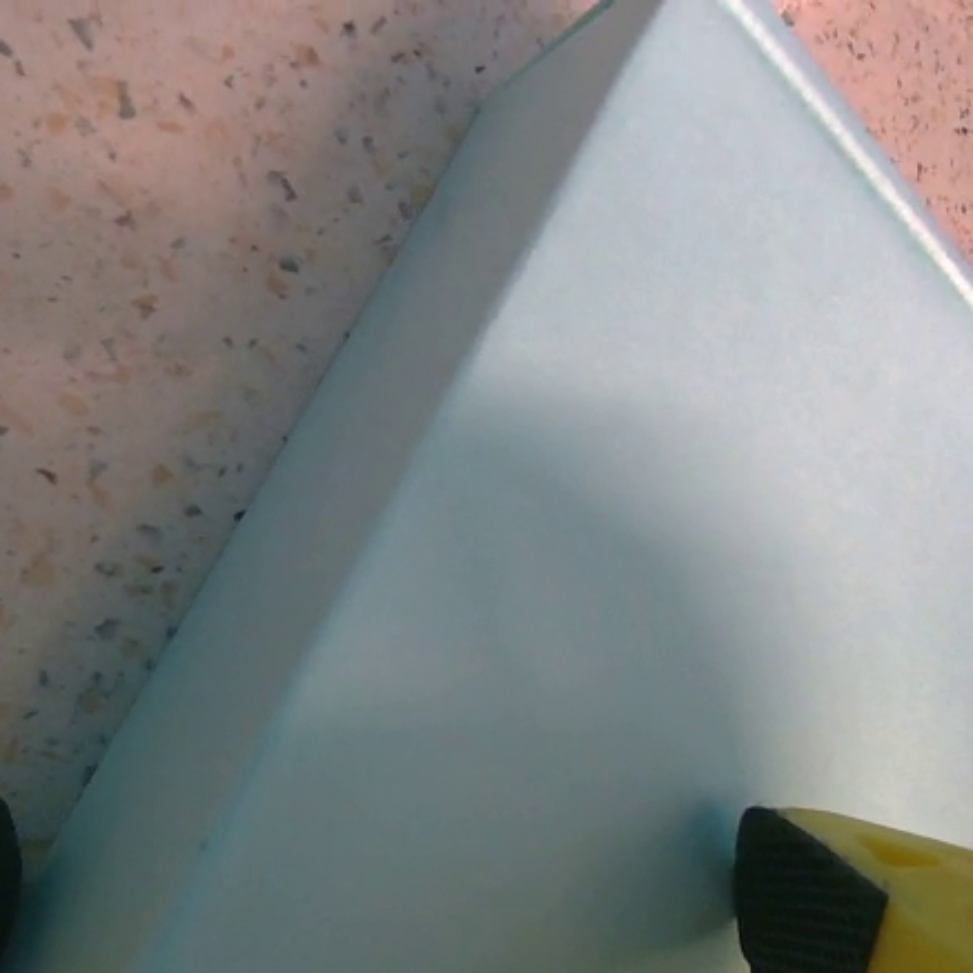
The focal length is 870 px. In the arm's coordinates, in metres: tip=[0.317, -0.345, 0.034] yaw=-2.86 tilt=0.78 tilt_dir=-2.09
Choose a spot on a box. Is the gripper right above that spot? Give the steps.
Box: pixel (546, 669)
Spot straight below the gripper: (379, 851)
Gap right in the picture ≈ 0.008 m
Gap up in the picture ≈ 0.021 m
Picture right, in the arm's axes = (cos(yaw), sin(yaw)) = (cos(-2.86), sin(-2.86)) = (-0.961, -0.278)
Picture up, in the arm's axes = (-sin(yaw), cos(yaw)) = (0.278, -0.961)
Move = gap right * picture right + gap up * picture up = 0.008 * (-0.961, -0.278) + 0.021 * (0.278, -0.961) = (-0.002, -0.022) m
Goal = tip + move = (0.317, -0.345) + (-0.002, -0.022) = (0.315, -0.367) m
Distance to move = sqrt((-0.002)^2 + (-0.022)^2) = 0.022 m
Lined up (within 0.02 m)? 0.022 >= 0.02, so no
